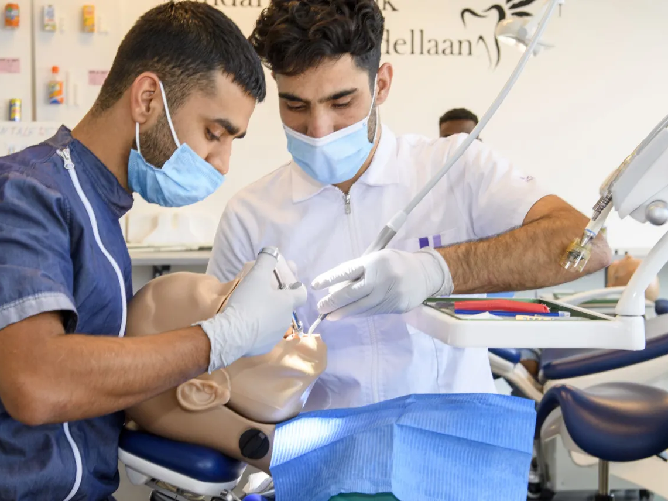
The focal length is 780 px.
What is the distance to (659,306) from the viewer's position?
11.6 feet

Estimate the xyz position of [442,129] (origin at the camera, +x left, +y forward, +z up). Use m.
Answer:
(-0.57, 4.11, 0.63)

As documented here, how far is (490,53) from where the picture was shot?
4.94 meters

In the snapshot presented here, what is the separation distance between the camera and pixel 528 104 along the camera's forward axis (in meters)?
5.00

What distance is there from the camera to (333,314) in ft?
4.85

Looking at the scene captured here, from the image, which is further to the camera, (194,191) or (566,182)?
(566,182)

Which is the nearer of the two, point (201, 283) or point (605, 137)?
point (201, 283)

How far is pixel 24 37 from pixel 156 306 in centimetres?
357

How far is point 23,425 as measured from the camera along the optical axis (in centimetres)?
116

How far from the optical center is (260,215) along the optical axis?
5.85ft

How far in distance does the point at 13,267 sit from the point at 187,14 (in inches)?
22.6

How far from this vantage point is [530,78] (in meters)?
4.99

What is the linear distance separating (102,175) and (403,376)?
0.75 m

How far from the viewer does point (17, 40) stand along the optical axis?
4387mm

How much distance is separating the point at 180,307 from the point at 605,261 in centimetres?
83

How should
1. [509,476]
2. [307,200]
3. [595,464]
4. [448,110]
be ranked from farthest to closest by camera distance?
[448,110], [595,464], [307,200], [509,476]

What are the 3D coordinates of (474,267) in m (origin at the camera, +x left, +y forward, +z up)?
(-0.27, 1.50, -0.03)

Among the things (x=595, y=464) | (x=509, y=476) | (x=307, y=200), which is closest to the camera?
(x=509, y=476)

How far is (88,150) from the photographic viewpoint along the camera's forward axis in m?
1.31

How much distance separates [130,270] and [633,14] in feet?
15.0

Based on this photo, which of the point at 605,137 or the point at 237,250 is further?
the point at 605,137

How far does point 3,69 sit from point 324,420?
12.7 ft

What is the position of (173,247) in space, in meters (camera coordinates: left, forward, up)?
(0.91, 4.39, 0.01)
